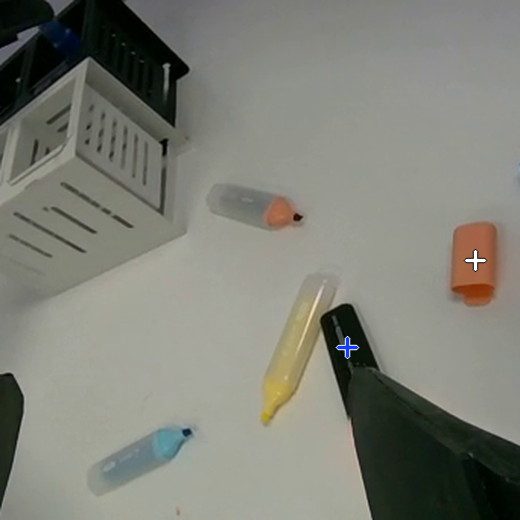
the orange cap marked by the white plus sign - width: 2.3 centimetres
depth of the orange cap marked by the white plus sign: 32.6 centimetres
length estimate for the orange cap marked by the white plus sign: 4.6 centimetres
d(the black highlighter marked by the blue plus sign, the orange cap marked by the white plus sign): 8.7 centimetres
